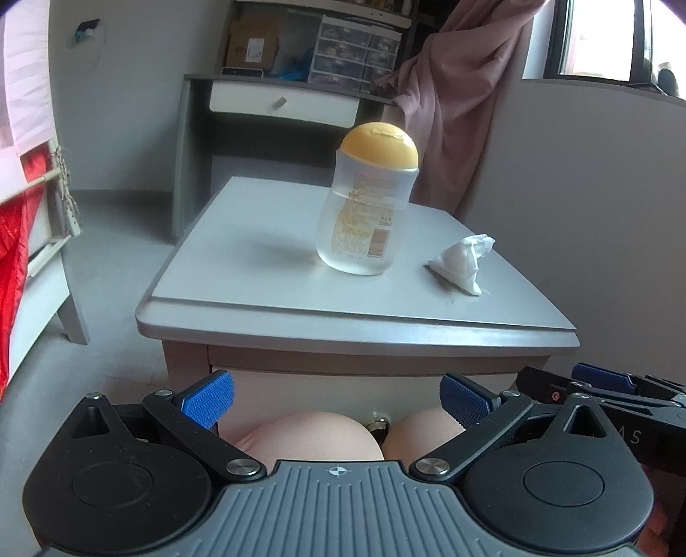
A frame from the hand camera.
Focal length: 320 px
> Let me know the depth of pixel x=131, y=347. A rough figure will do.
87 centimeters, roughly.
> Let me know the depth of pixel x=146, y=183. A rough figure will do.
193 centimeters, roughly.
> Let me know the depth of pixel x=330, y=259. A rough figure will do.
33 centimeters, roughly.
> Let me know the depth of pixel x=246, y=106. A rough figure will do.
127 centimeters, roughly.
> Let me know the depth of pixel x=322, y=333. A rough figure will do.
26 centimeters, roughly.
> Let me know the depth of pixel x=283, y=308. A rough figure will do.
27 centimeters, roughly.
